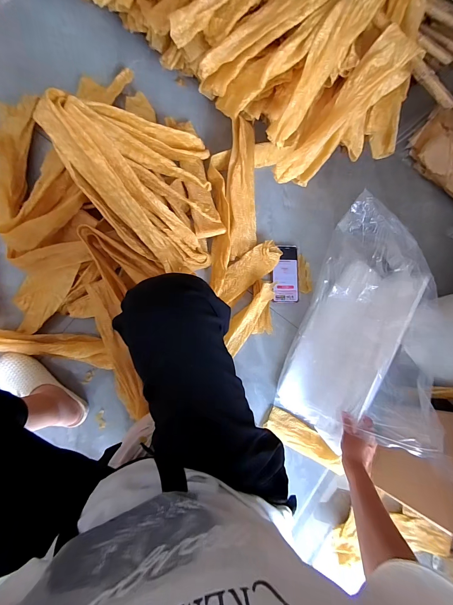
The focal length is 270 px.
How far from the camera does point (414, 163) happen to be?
0.788m

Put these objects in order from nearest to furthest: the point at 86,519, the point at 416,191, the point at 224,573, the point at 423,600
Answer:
1. the point at 224,573
2. the point at 423,600
3. the point at 86,519
4. the point at 416,191

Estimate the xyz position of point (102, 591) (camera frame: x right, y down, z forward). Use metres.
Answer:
(-0.089, 0.209, 0.209)

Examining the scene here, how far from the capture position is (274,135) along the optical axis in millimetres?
541

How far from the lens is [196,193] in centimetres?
71.8

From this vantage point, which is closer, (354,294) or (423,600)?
(423,600)

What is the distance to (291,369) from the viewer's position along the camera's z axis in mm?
741

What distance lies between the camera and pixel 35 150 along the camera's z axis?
0.722 m

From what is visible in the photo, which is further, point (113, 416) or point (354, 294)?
point (113, 416)

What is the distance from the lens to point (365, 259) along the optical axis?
664mm

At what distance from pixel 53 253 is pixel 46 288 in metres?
0.097

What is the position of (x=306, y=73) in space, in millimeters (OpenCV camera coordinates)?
(153, -437, 504)

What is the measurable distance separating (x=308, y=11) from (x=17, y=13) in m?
0.757

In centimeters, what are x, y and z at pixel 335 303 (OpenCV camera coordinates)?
(27.4, 0.0, 67.4)

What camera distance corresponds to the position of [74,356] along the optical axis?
2.178 feet

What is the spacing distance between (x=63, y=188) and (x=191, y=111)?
1.358ft

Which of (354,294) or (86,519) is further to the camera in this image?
(354,294)

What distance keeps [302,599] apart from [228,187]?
0.717 meters

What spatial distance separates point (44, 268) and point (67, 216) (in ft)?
0.436

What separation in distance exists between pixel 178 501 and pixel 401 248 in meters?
0.645

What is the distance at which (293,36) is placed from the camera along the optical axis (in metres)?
0.493

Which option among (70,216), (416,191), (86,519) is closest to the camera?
(86,519)

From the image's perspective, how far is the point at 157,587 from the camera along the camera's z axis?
204mm
